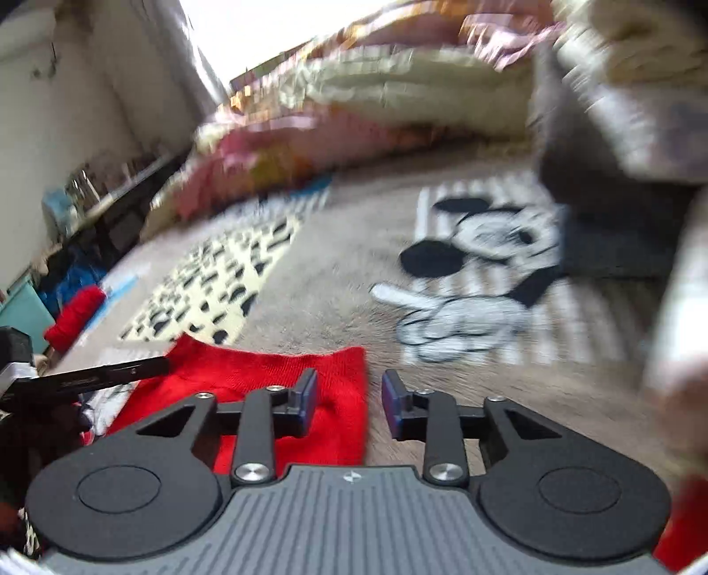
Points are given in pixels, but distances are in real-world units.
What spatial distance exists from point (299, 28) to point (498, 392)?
175.0 cm

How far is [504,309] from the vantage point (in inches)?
8.93

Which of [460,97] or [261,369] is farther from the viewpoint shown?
[460,97]

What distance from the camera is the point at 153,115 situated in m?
1.615

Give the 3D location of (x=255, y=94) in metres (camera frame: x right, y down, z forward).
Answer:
(-0.300, -0.645, 0.867)

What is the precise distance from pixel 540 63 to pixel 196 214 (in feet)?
2.776

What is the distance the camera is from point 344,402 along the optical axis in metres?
0.206

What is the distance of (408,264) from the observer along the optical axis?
0.309m

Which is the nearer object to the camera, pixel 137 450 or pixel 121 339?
pixel 137 450

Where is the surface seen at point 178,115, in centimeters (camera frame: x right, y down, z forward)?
(-106.8, -113.3, 160.1)

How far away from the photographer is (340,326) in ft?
0.917

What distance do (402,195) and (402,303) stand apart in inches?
8.48

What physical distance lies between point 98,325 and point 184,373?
15.96 inches

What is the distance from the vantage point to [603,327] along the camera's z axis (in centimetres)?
17.8

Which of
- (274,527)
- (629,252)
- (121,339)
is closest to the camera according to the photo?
(274,527)

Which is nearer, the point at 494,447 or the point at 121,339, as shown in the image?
the point at 494,447

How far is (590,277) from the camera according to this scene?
8.24 inches

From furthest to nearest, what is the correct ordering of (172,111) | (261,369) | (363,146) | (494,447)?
(172,111), (363,146), (261,369), (494,447)

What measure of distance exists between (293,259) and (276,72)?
93.1cm

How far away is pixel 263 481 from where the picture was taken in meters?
0.055

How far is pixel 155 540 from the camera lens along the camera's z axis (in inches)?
1.32

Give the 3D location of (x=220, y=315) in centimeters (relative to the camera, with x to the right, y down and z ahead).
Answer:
(-15.1, 1.9, 35.9)

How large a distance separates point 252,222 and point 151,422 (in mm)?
542
